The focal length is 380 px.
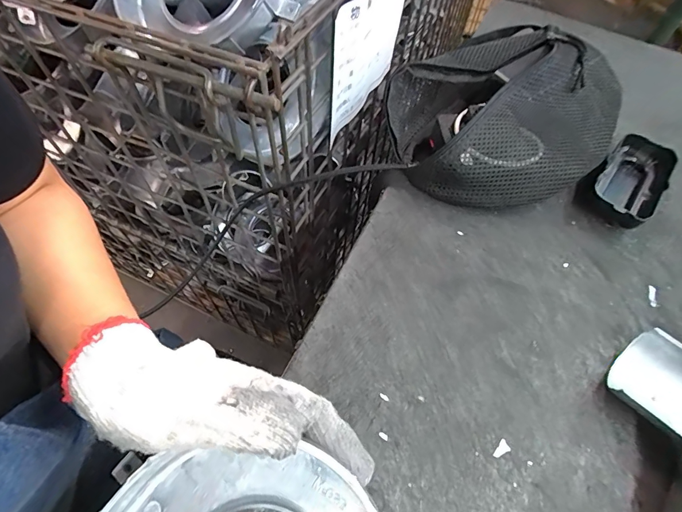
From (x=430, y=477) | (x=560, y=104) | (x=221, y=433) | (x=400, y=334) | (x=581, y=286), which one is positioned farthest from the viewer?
(x=560, y=104)

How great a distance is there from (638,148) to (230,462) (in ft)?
1.453

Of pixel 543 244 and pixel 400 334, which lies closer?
pixel 400 334

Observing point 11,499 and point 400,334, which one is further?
point 400,334

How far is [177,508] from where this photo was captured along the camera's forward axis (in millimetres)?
207

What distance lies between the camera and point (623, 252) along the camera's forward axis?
0.331 m

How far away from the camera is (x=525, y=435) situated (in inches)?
9.98

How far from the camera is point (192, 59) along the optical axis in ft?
0.979

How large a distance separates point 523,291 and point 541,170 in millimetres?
109

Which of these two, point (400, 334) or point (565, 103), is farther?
point (565, 103)

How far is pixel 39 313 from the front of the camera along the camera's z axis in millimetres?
238

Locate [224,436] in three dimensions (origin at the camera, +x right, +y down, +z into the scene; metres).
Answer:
(-0.053, 0.081, 0.171)

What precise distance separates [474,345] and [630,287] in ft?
0.483

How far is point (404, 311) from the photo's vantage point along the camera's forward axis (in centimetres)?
29.3

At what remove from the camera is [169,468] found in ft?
0.692

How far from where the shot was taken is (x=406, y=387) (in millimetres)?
265

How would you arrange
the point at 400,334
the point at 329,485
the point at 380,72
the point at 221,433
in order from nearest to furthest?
the point at 221,433
the point at 329,485
the point at 400,334
the point at 380,72

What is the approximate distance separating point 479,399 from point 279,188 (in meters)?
0.263

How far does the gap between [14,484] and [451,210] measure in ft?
1.100

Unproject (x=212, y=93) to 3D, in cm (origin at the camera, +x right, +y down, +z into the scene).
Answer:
(-10.1, -12.8, 29.9)

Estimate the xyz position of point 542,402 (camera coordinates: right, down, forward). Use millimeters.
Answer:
(141, 102, 266)

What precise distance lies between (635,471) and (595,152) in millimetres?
262

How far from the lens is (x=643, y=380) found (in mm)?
268
